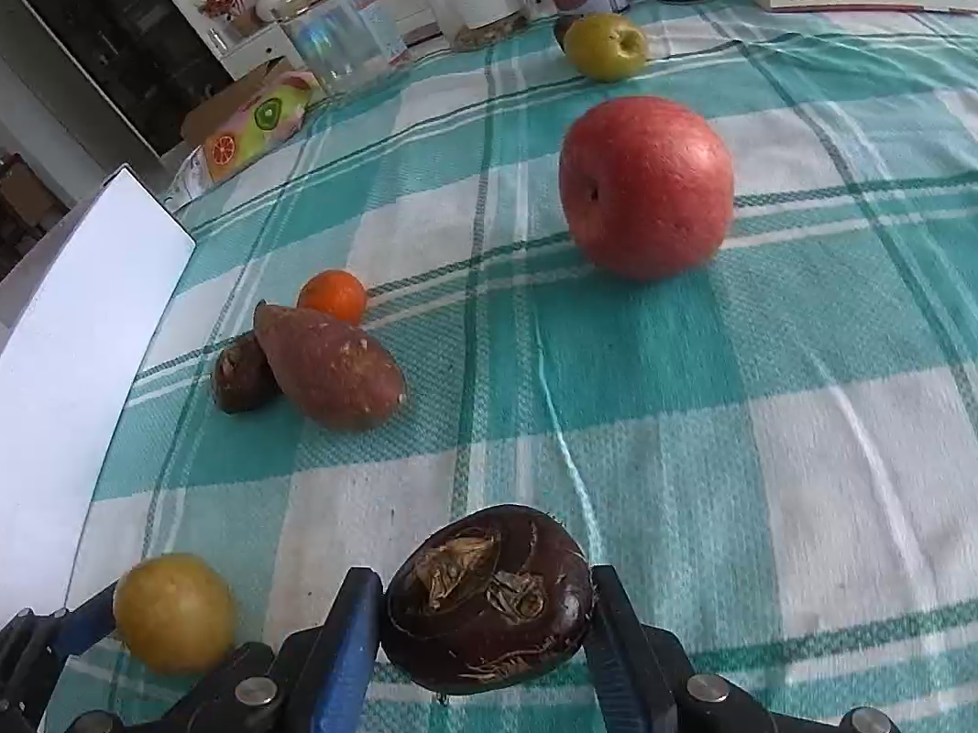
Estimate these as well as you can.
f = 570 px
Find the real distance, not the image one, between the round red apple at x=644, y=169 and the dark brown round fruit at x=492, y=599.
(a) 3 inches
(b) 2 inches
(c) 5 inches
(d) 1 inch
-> (c) 5 inches
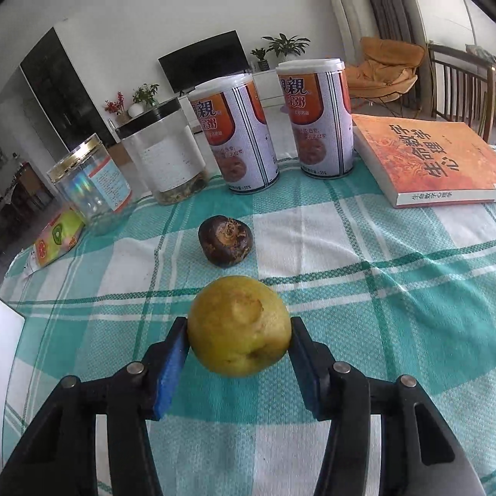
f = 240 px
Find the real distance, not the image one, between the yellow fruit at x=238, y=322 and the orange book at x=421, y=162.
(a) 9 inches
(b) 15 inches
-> (a) 9 inches
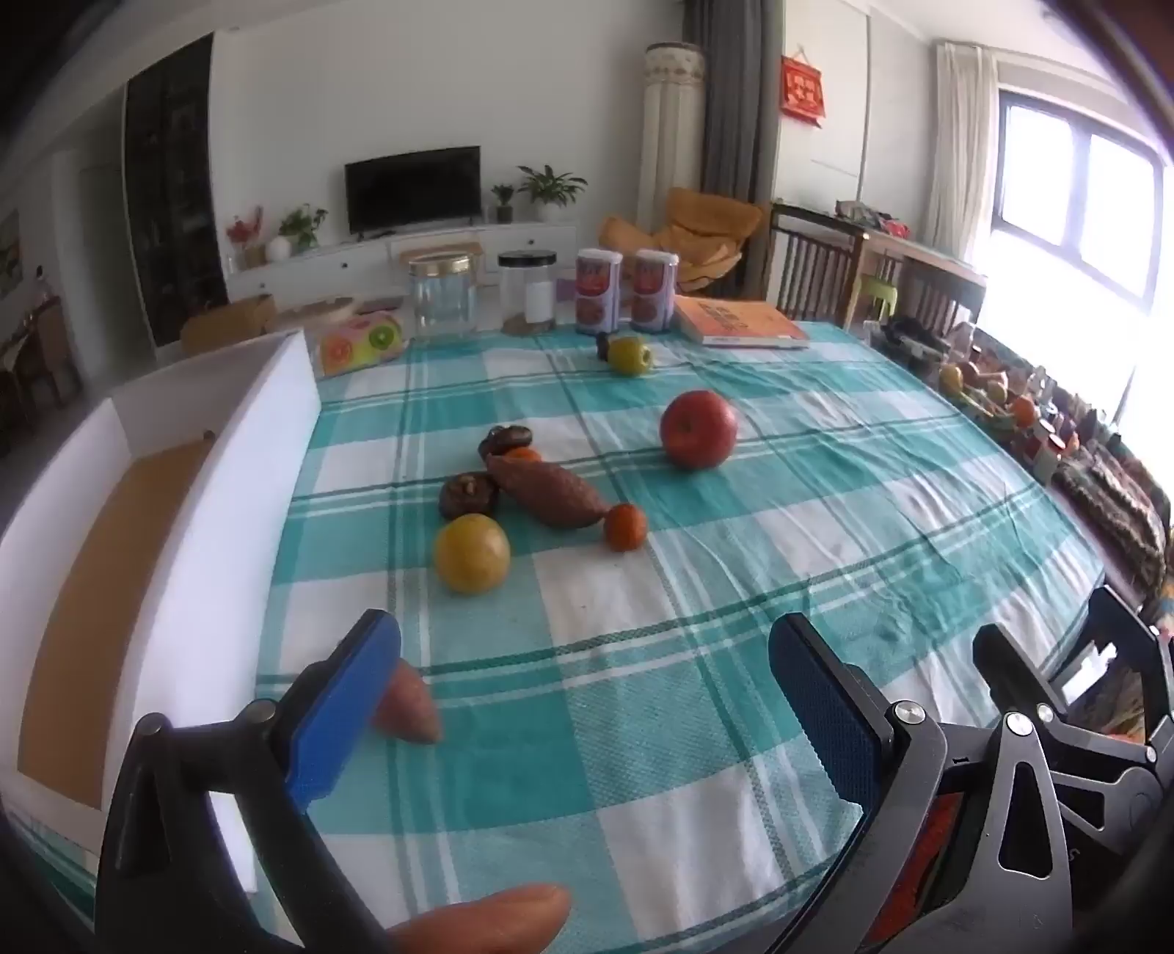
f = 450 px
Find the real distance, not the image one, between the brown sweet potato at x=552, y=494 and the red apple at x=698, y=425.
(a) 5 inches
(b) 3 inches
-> (a) 5 inches
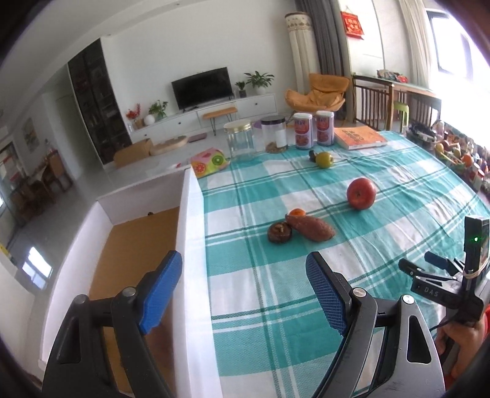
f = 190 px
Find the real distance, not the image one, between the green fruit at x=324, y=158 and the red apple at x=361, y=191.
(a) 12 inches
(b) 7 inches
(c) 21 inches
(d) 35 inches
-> (b) 7 inches
